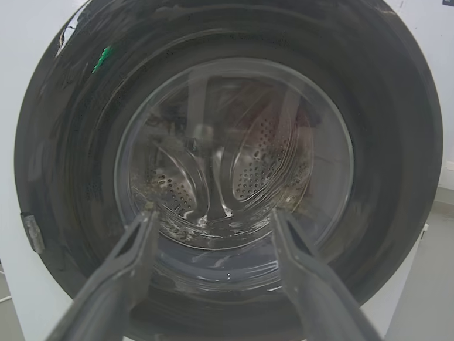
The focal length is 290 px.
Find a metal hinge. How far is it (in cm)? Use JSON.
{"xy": [34, 232], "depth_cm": 31.7}
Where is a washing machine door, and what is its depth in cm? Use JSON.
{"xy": [391, 173], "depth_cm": 35.3}
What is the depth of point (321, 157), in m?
0.390
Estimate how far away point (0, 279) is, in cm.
95.5
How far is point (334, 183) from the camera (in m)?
0.397
